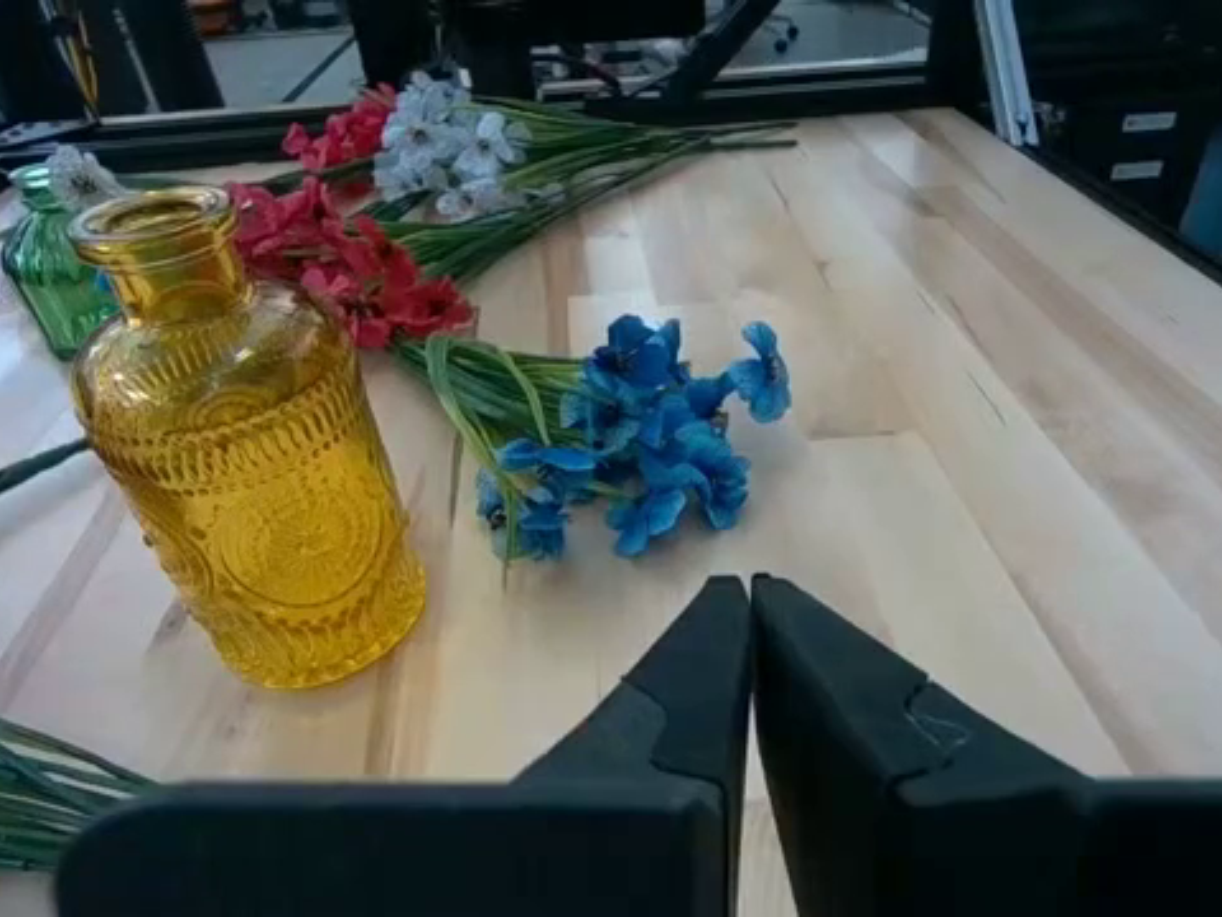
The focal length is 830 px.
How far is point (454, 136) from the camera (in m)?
0.50
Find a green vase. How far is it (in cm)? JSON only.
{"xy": [67, 296], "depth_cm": 37.8}
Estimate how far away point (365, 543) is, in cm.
22.4
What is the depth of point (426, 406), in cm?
34.7
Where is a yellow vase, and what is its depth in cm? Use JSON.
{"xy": [215, 383], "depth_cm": 18.5}
